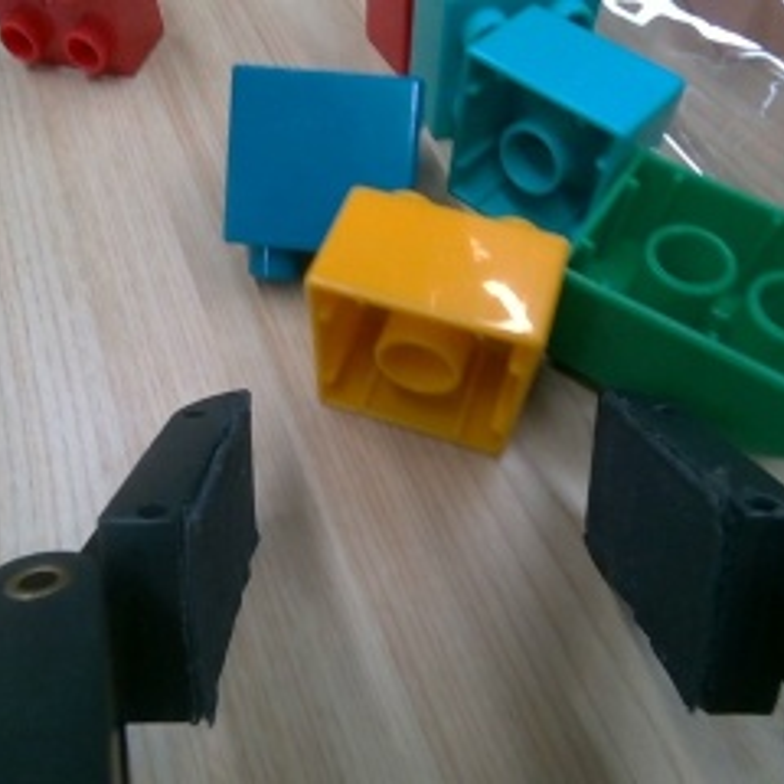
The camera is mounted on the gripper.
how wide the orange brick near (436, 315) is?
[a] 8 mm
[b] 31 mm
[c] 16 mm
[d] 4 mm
b
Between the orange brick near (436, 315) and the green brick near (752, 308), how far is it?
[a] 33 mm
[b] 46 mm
b
